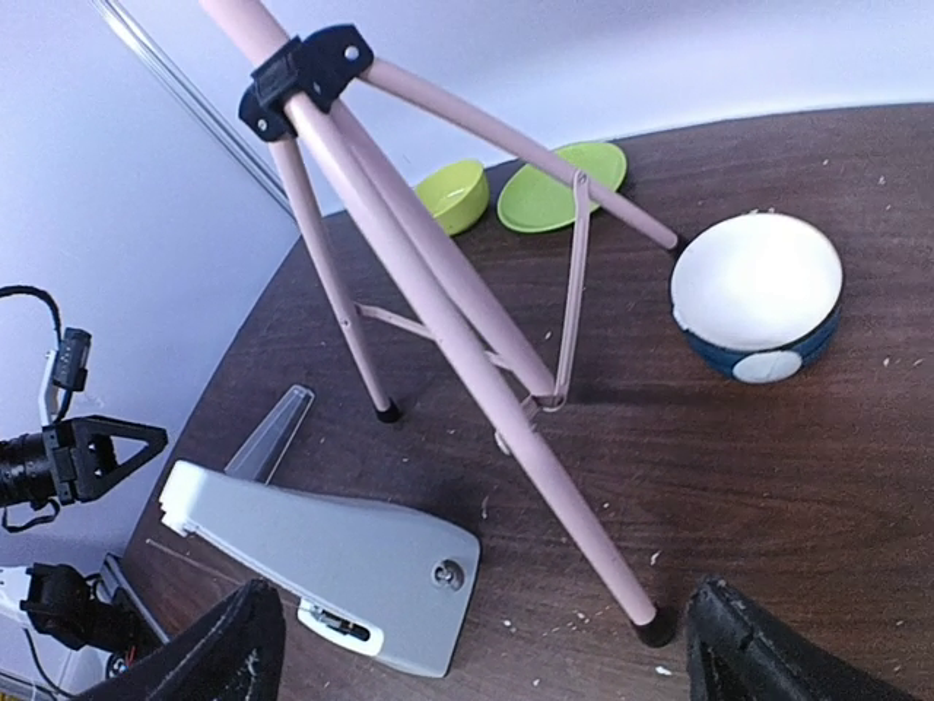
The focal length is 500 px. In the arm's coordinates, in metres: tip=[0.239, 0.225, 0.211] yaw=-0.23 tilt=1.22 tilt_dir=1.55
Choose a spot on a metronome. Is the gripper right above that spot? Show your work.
Metronome: pixel (329, 562)
Going straight down, the gripper lands at: (668, 663)
Gap right in the image ≈ -0.140 m
Gap up in the image ≈ 0.055 m
Image right, in the arm's axes = (cos(yaw), sin(yaw)) = (cos(-0.23), sin(-0.23)) = (0.974, -0.228)
Image up, in the arm's axes = (-sin(yaw), cos(yaw)) = (0.228, 0.974)
Move = gap right × image right + gap up × image up = -0.140 × (0.974, -0.228) + 0.055 × (0.228, 0.974) = (-0.124, 0.085) m
Target = tip + move = (0.239, 0.225) + (-0.124, 0.085) = (0.115, 0.310) m
Length of the move = √((-0.124)² + 0.085²) = 0.150 m
Lined up (within 0.02 m)? 0.150 ≥ 0.02, so no
